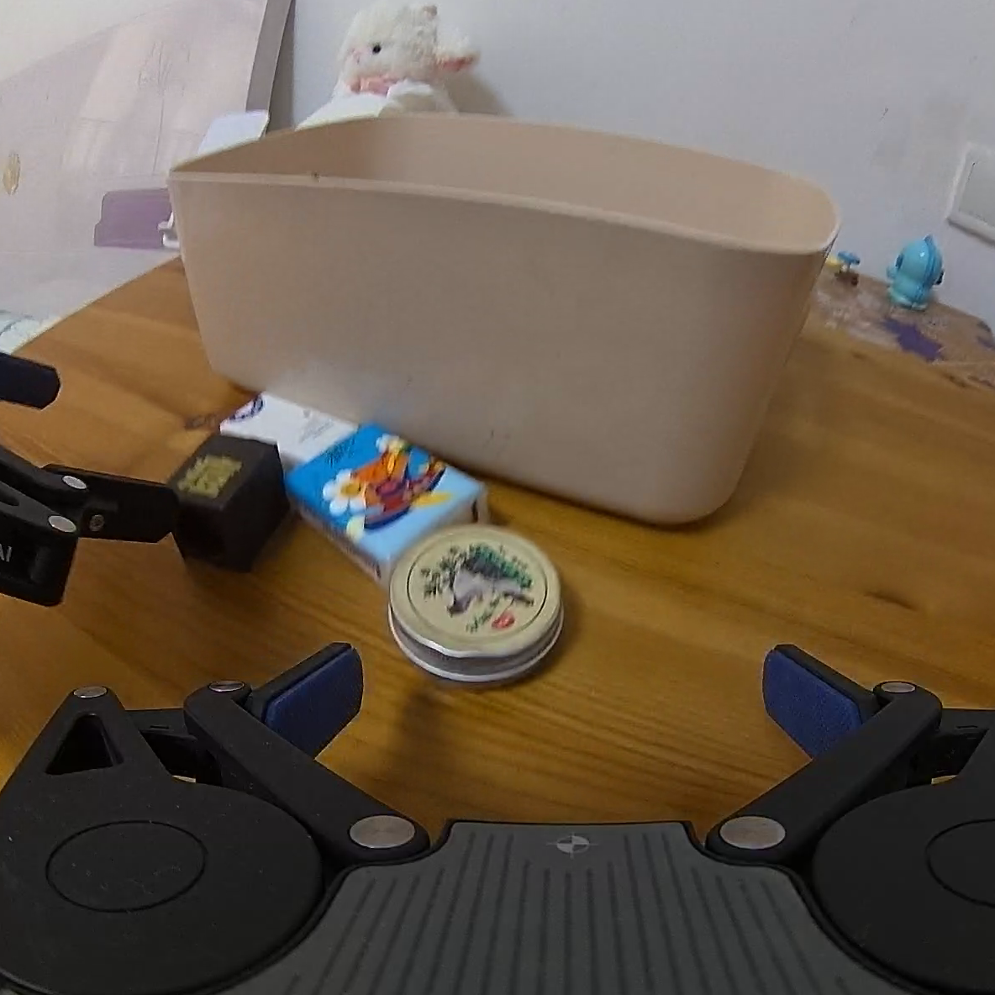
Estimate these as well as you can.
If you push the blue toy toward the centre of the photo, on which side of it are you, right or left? Right.
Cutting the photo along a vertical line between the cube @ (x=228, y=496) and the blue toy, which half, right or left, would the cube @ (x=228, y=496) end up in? Left.
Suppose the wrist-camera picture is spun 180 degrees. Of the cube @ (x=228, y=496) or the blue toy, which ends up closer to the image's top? The cube.
